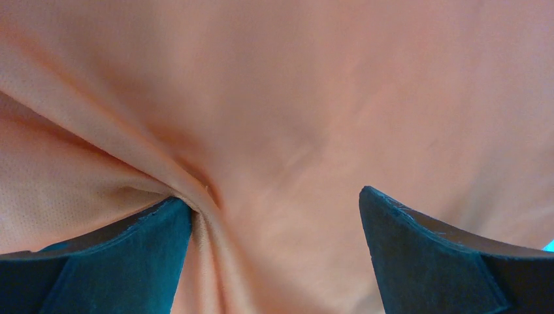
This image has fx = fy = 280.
<question>What depth would a depth sensor at the camera report for the spot at [404, 208]?</question>
<answer>0.109 m</answer>
<question>How far away does the spot at [35, 203] sit from the point where this was shot?</question>
<answer>0.116 m</answer>
<question>In this picture, how far from the camera is the spot at [457, 279]?</question>
<answer>0.067 m</answer>
<question>which is nearer, the spot at [269, 70] or the spot at [463, 257]</question>
<answer>The spot at [463, 257]</answer>
<question>Depth of the spot at [141, 197] from the viewer?</question>
<answer>0.134 m</answer>
<question>Estimate the camera's range to the spot at [532, 29].</question>
<answer>0.197 m</answer>
